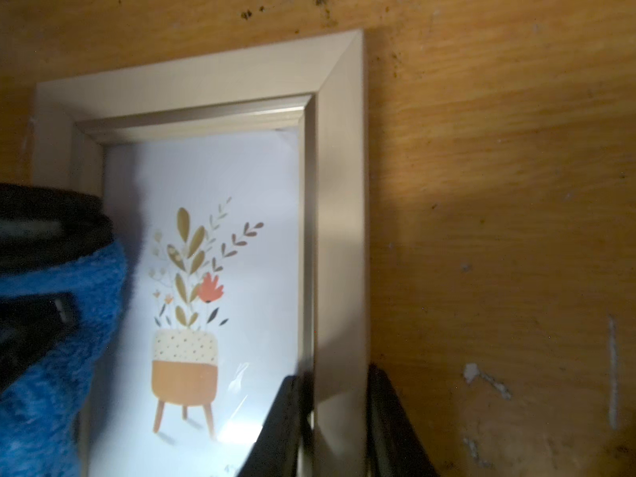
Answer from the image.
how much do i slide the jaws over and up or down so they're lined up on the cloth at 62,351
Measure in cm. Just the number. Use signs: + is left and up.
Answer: [+9.0, +1.3]
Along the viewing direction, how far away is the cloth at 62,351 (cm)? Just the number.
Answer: 9.3
